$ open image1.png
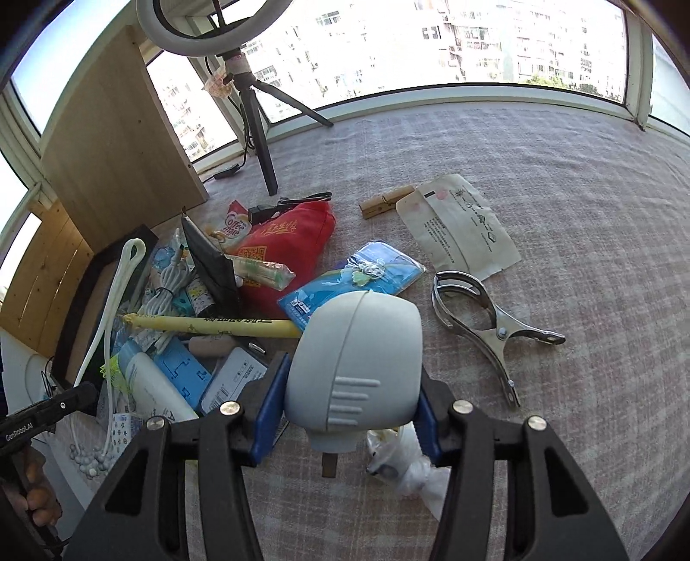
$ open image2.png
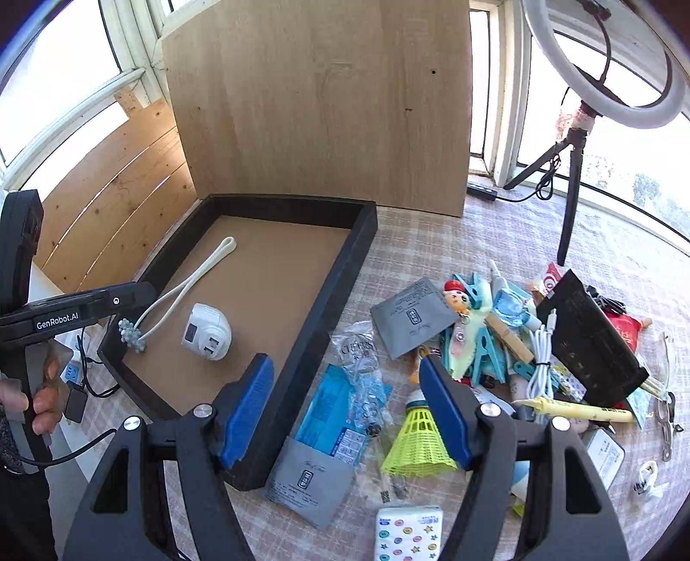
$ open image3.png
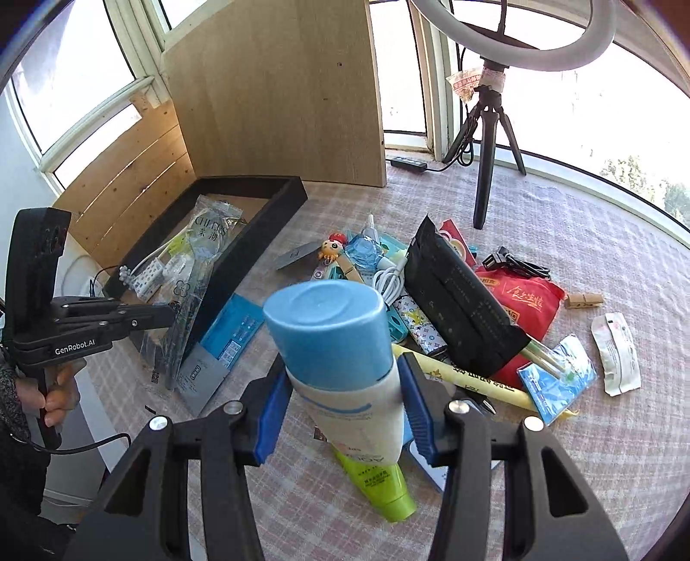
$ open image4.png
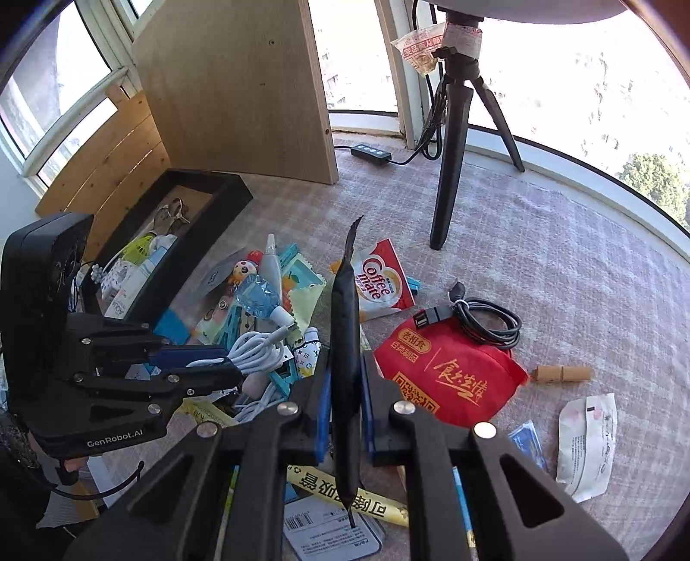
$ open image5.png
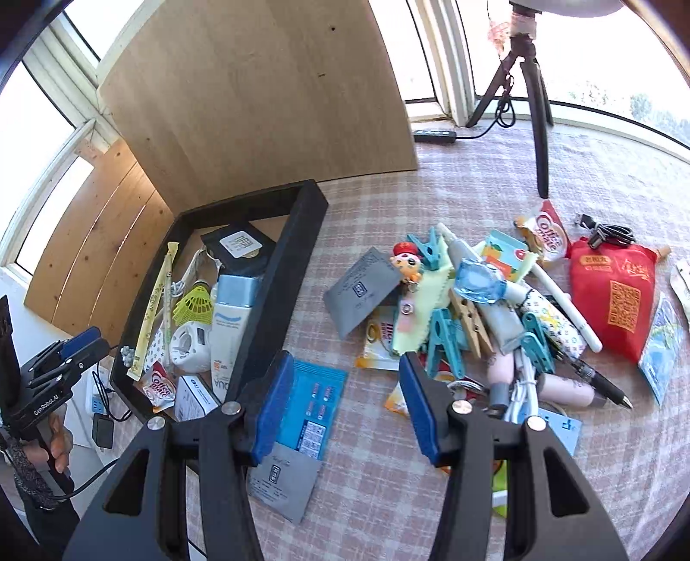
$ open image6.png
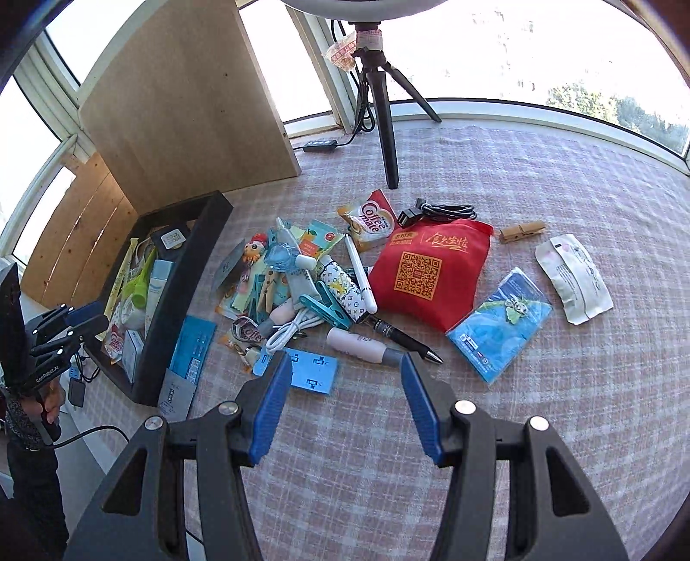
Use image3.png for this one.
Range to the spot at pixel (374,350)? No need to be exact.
3 inches.
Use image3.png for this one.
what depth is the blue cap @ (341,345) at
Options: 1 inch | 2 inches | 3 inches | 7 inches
3 inches
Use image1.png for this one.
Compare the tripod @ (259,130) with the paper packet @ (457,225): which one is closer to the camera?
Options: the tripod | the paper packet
the paper packet
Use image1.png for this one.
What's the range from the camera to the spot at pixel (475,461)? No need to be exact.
2 inches.
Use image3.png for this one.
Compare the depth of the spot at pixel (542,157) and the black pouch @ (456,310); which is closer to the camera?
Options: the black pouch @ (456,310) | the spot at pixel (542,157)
the black pouch @ (456,310)
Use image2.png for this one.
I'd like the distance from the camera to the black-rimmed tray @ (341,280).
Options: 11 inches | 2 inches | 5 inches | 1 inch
11 inches
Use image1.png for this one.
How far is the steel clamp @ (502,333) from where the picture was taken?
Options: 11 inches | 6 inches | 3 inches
6 inches
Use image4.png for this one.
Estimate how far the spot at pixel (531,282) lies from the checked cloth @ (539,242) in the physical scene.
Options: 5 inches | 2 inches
2 inches
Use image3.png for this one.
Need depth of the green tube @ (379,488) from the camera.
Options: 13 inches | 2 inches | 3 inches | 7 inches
7 inches
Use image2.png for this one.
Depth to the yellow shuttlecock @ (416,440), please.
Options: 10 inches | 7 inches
7 inches
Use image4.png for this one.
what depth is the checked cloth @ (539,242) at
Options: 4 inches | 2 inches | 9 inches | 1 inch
9 inches
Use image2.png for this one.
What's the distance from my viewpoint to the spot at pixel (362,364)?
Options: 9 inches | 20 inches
9 inches
